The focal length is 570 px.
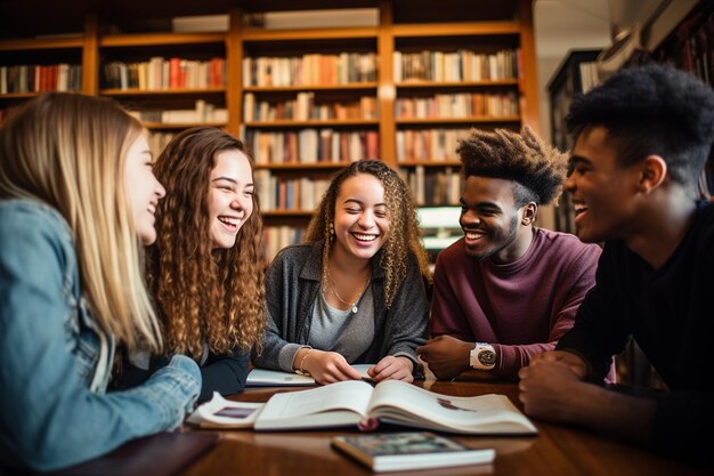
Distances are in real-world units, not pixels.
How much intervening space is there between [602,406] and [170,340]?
0.91 meters

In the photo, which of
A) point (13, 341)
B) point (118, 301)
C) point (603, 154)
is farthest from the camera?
point (603, 154)

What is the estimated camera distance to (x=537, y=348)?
4.74ft

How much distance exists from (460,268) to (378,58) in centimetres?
275

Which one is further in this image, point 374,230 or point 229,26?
point 229,26

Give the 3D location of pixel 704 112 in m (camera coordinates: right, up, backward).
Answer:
(0.64, 0.23, -1.04)

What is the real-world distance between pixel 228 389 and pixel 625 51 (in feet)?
13.2

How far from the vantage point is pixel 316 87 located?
4.15m

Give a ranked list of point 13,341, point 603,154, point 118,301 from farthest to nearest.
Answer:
point 603,154 → point 118,301 → point 13,341

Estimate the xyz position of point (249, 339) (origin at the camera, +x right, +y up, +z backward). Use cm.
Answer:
(-28, -26, -146)

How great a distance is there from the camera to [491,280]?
1701 mm

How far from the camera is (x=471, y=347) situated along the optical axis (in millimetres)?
1435

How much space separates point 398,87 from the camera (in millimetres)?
4230

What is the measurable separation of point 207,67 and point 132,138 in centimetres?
354

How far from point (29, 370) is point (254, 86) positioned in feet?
12.2

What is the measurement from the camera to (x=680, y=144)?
1.05m

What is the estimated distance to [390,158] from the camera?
4.09 m

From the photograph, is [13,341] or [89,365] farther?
[89,365]

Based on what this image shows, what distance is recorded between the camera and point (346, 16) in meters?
4.95

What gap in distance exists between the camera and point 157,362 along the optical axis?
1.21 meters

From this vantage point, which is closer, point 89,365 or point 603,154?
point 89,365

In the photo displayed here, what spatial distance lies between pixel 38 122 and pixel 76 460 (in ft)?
1.61

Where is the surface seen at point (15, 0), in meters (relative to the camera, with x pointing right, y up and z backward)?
(-2.55, 1.77, -4.23)
